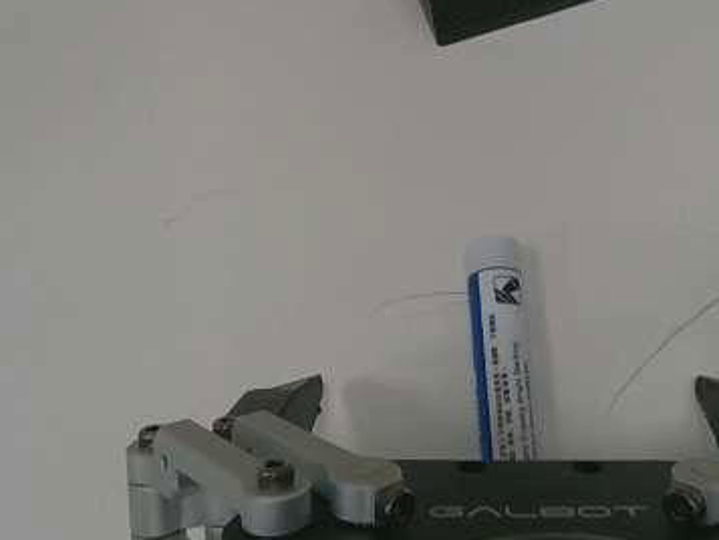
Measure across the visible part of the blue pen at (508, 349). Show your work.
Physical size ≈ 1.6 cm
Edges: (471, 352), (529, 348)
Apparent size = √((529 - 471)² + (352 - 348)²) = 58 px
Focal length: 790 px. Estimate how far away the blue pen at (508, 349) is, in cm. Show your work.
Depth = focal length × physical size / apparent size = 790 × 1.6 / 58 = 21.8 cm
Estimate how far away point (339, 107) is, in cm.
28.2
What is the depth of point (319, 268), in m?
0.249
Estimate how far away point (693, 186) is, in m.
0.252
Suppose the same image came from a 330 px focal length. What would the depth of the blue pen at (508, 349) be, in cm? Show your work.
Depth = focal length × physical size / apparent size = 330 × 1.6 / 58 = 9.1 cm
